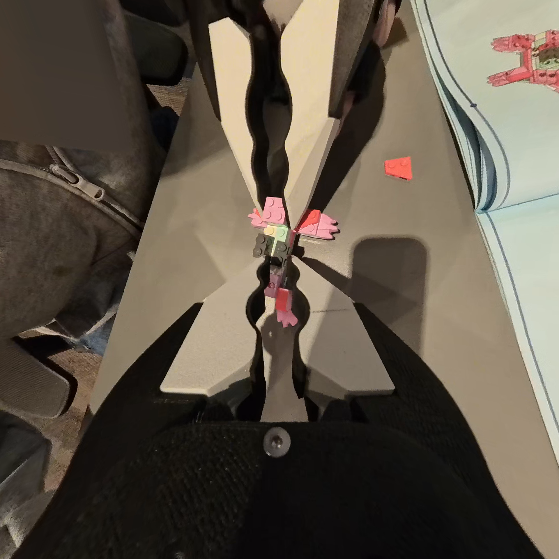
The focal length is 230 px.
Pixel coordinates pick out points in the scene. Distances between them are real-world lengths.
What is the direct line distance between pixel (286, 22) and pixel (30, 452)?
32.8 cm

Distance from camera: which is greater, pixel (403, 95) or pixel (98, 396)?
Pixel (98, 396)

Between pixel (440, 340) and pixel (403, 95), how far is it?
17.1 cm

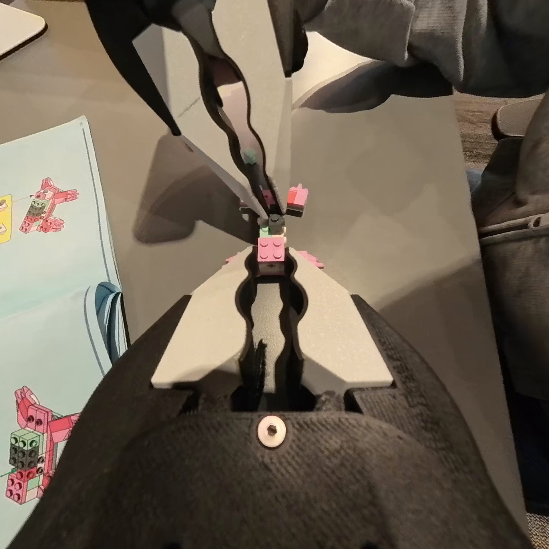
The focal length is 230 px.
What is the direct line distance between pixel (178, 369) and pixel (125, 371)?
1.5 cm

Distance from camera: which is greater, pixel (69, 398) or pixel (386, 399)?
Pixel (69, 398)

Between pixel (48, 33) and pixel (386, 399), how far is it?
51.6 cm

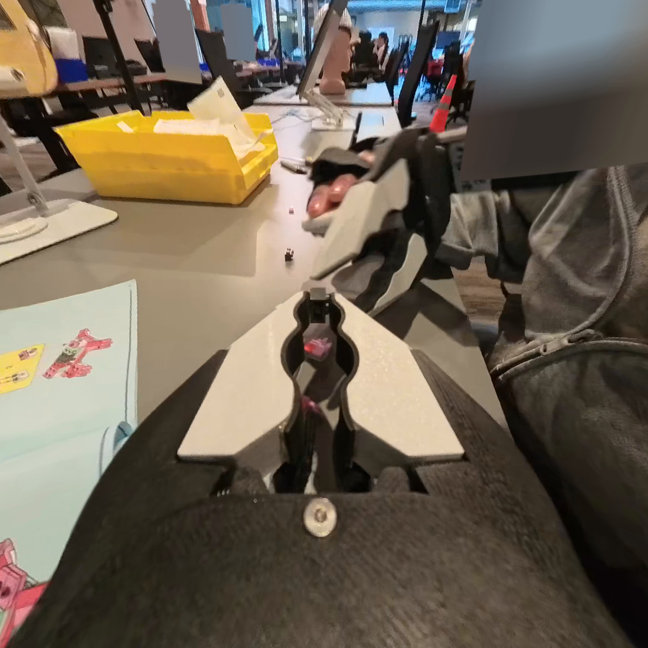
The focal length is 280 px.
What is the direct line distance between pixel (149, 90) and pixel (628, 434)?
333.2 cm

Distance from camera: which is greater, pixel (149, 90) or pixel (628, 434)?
Pixel (149, 90)

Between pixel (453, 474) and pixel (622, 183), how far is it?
21.7 cm

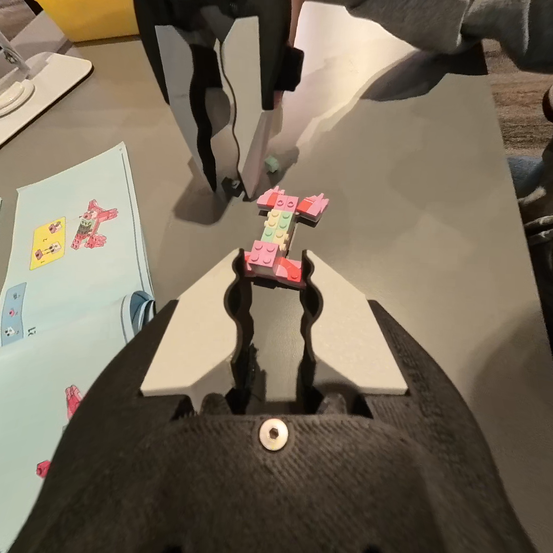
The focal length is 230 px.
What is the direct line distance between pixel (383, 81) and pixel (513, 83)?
156.2 cm

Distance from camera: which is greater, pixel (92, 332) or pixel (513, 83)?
Pixel (513, 83)

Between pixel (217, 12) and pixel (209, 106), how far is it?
5.2 cm

